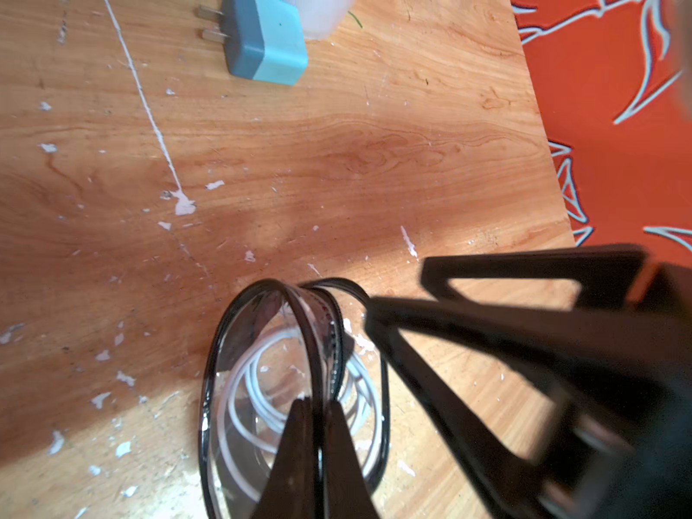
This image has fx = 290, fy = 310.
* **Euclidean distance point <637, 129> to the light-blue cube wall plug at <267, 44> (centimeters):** 58.5
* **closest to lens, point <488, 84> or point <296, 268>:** point <296, 268>
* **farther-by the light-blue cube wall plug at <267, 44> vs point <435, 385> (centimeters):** 6.0
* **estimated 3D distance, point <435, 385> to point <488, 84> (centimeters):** 41.2
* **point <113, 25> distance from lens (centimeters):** 13.9
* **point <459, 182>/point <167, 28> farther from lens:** point <459, 182>
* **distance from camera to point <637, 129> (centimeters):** 47.7
